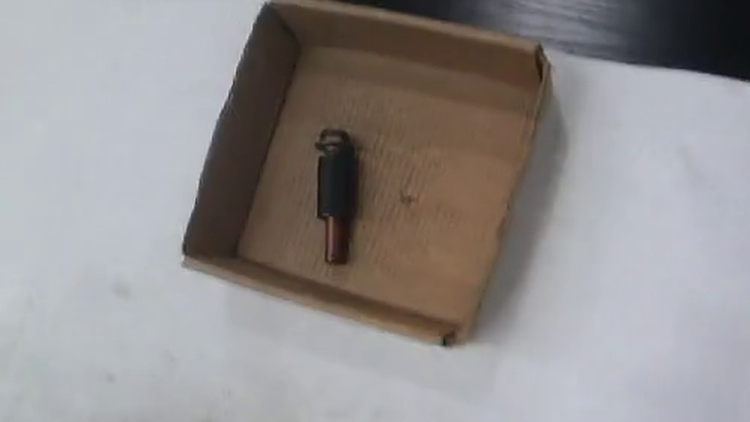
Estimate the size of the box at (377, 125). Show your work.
Actual size ≈ 15.5 cm
Edge pixels: (321, 308), (411, 17)
Size in pixels = √((411 − 321)² + (308 − 17)²) = 305 px
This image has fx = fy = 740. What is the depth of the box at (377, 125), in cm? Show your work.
Depth = focal length × actual size / size in pixels = 740 × 15.5 / 305 = 37.6 cm
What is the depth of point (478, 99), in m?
0.402
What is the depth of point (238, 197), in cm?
41.7
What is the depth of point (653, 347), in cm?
37.0
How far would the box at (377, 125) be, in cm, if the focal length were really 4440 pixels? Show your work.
Depth = focal length × actual size / size in pixels = 4440 × 15.5 / 305 = 225.6 cm
